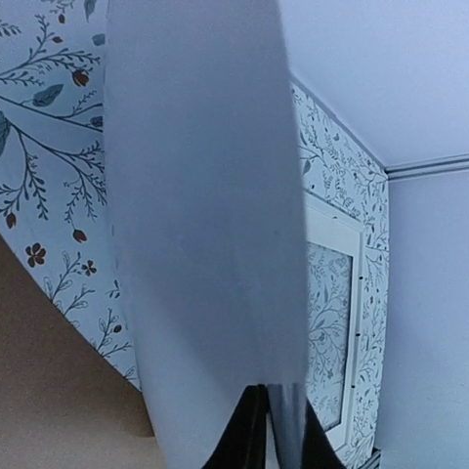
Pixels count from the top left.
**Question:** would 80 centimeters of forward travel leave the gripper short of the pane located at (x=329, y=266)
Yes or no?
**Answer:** no

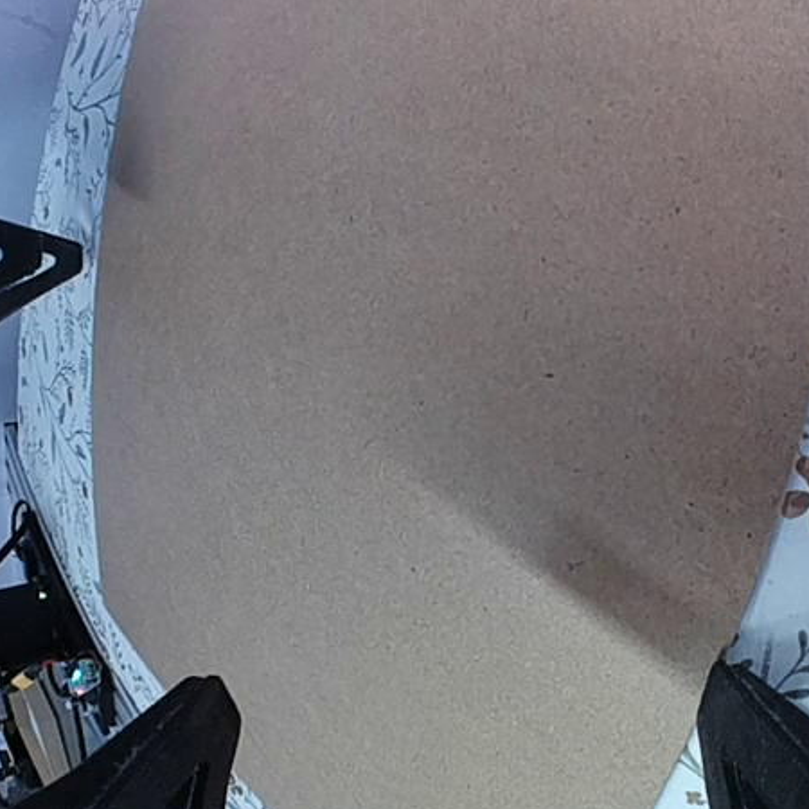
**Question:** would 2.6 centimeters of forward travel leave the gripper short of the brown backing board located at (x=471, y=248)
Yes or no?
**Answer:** yes

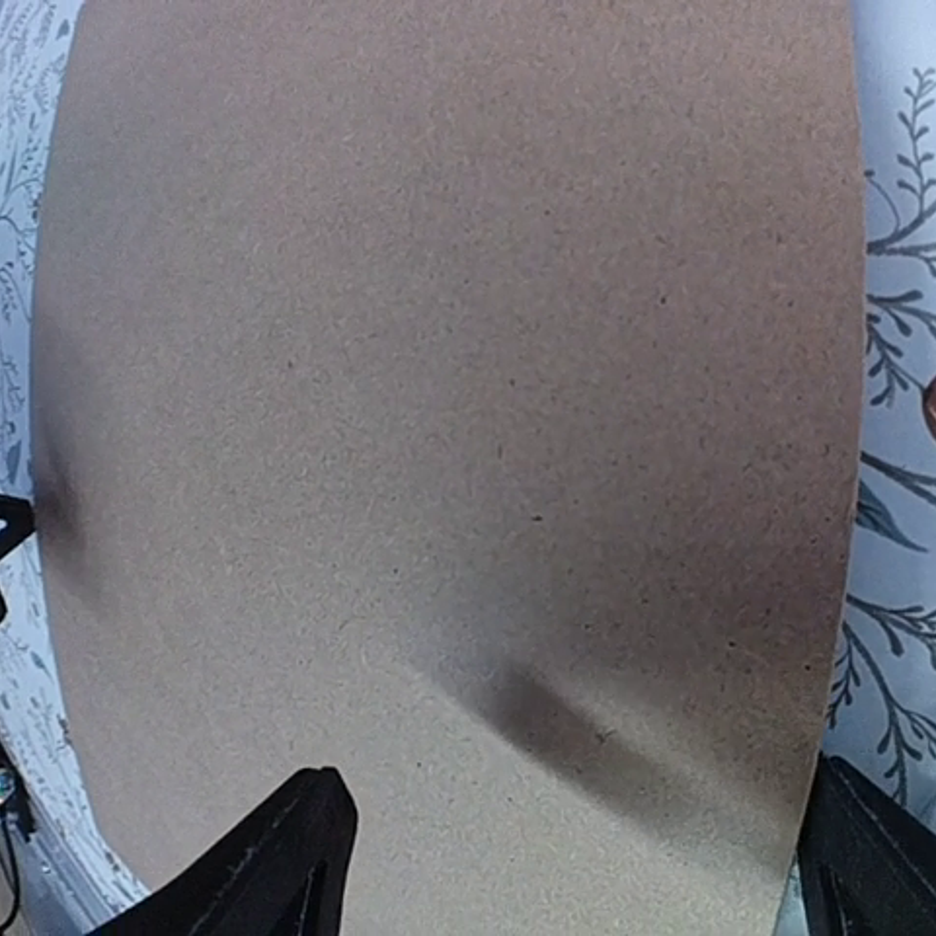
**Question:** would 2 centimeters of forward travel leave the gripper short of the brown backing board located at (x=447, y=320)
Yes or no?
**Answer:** yes

